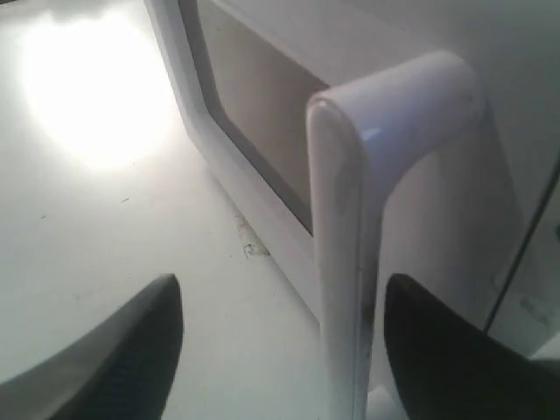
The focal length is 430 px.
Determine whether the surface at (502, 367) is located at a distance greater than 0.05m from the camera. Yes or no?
Yes.
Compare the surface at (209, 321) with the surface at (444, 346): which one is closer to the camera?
The surface at (444, 346).
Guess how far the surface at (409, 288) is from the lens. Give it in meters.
0.104m.
